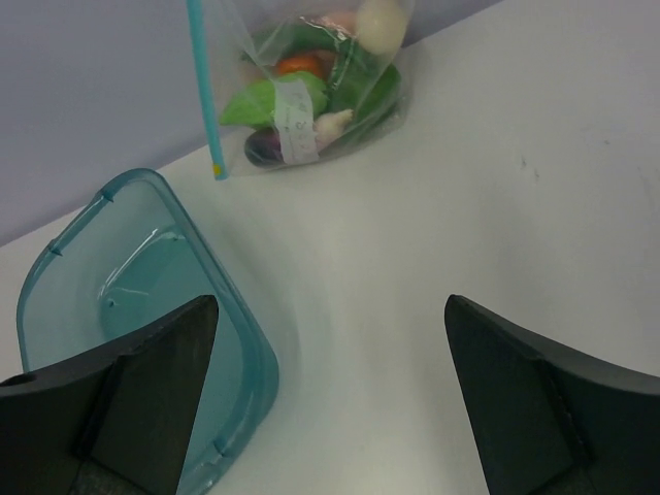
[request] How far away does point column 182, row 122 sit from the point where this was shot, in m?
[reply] Approx. 0.549 m
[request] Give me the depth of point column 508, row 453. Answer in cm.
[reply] Approx. 9.7 cm
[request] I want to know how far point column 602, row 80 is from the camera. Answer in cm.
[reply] Approx. 36.4 cm
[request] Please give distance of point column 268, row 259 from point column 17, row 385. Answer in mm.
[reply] Approx. 386 mm
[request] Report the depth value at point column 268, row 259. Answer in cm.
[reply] Approx. 45.5 cm
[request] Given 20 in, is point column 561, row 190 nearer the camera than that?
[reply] Yes
